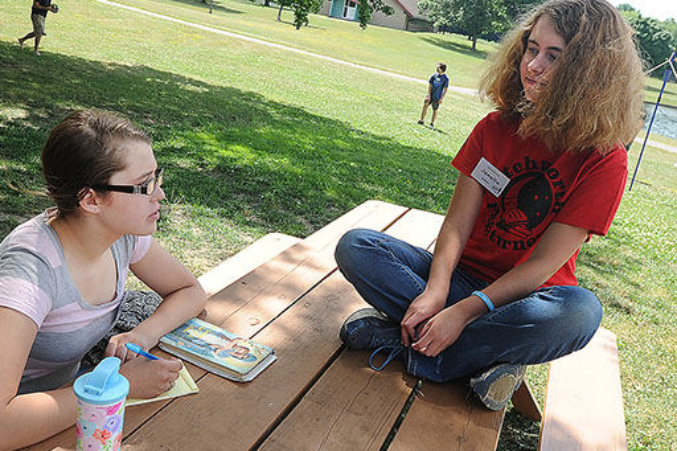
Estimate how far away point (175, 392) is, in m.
1.778
